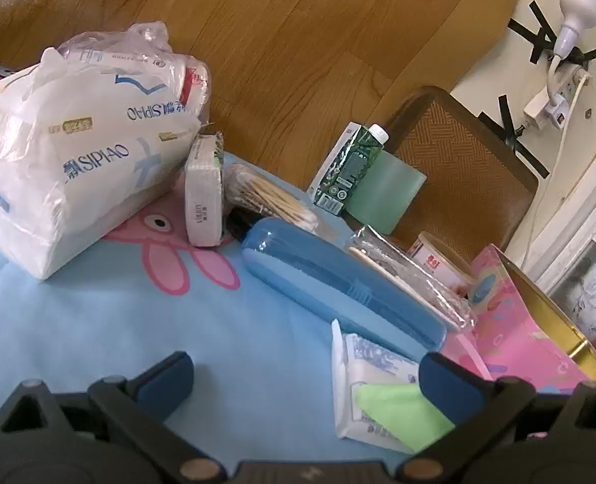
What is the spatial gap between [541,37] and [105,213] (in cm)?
69.7

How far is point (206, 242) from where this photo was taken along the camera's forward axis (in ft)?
0.762

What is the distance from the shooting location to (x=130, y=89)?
7.67 inches

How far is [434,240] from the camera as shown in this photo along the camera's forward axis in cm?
41.1

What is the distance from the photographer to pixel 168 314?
17.1 centimetres

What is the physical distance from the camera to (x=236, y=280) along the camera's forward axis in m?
0.228

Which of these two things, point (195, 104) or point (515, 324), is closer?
point (515, 324)

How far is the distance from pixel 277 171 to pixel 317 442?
1.399ft

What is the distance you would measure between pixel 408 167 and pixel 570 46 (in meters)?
0.347

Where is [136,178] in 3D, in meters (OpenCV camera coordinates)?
(-0.086, -0.035, 0.187)

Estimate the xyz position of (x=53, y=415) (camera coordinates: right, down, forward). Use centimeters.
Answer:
(-5.8, 3.9, 6.7)

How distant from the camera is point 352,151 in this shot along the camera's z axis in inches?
18.53

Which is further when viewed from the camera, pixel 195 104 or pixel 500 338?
pixel 195 104

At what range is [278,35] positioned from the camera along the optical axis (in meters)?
0.439

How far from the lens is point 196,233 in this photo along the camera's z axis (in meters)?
0.228

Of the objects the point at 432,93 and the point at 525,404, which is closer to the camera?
the point at 525,404

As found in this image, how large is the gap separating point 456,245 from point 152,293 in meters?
0.589

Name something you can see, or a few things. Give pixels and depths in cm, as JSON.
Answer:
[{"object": "tissue bag", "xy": [63, 164], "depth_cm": 13.2}]
